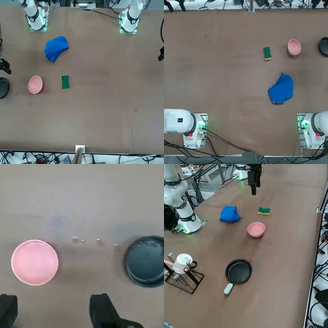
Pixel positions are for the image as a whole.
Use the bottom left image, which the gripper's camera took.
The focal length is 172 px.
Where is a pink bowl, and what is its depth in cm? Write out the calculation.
Position in the image: (35, 262)
Edges: (11, 262), (58, 262)
Size in the image = 58 − 11 = 47 px
Actual size ≈ 14.0 cm
Distance from the camera = focal length × actual size ÷ size in the image = 172 × 14.0 ÷ 47 = 51.2 cm
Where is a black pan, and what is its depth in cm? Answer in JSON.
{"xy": [150, 261], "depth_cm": 55.1}
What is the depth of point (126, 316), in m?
0.575
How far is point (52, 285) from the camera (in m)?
0.560
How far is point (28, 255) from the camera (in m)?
0.527
